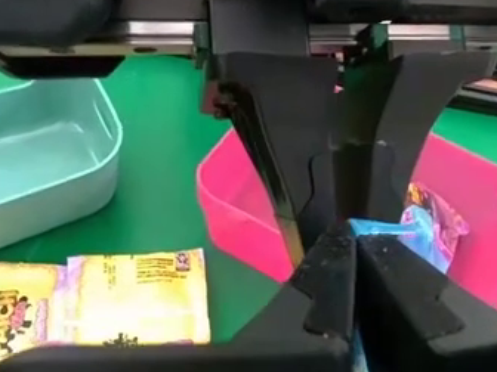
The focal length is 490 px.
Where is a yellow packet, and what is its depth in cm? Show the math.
Pixel: (136, 304)
Opposite edges: (70, 301), (206, 296)
Apparent size = sqrt((206 - 70)**2 + (301 - 296)**2) = 136 px
Physical size ~ 7.7 cm
Depth = focal length * physical size / apparent size = 490 * 7.7 / 136 = 27.7 cm
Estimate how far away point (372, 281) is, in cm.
8.3
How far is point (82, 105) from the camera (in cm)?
34.5
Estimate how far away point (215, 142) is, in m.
0.377
